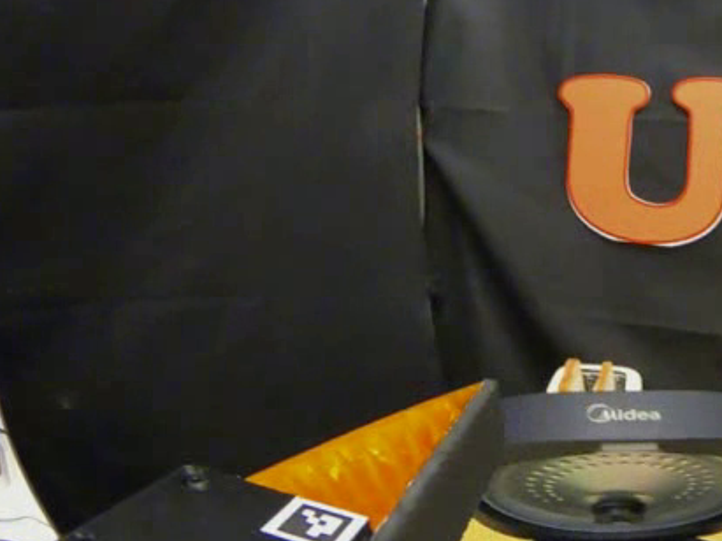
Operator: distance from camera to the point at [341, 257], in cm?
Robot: Roughly 97.5 cm from the viewpoint.
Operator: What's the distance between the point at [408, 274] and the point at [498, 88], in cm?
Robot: roughly 41.4 cm
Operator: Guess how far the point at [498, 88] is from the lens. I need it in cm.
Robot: It's roughly 89.8 cm from the lens.
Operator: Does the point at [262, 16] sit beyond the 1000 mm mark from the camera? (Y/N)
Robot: N
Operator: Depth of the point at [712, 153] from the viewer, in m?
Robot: Somewhere near 0.671 m.
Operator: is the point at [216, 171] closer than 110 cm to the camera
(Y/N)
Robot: Y
